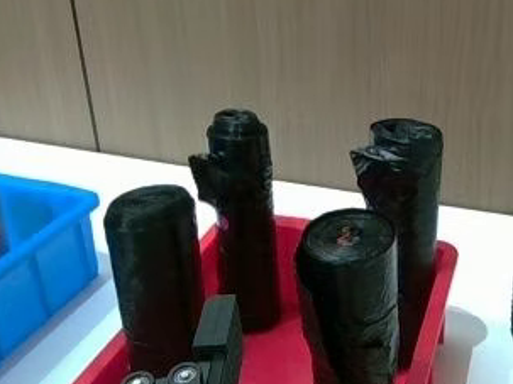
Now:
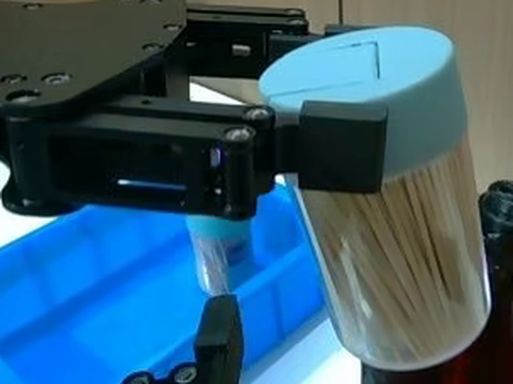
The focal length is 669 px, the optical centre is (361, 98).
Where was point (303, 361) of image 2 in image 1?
[73, 331]
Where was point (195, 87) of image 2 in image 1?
out of view
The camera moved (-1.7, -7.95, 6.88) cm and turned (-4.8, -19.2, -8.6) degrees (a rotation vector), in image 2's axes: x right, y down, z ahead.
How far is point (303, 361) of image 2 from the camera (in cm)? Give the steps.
Same point in image 1: (73, 331)
Lens distortion: small
With the camera's turn undone = (73, 331) rotated by (4.8, 19.2, 8.6) degrees = (292, 228)
Disparity in y = 228 - 361 = -133 px
Pixels from centre = 228 - 98 = 130 px
Depth = (focal length × move down - pixels from centre × move ahead) / disparity = (669 × (-7.95) - 130 × 6.88) / (-133) = (-5318.55 - 894.4) / (-133) = -6212.95 / (-133) = 46.7 cm
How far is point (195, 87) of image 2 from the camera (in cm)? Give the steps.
Same point in image 1: out of view, so can't triangulate
Estimated depth ≈ 87.7 cm
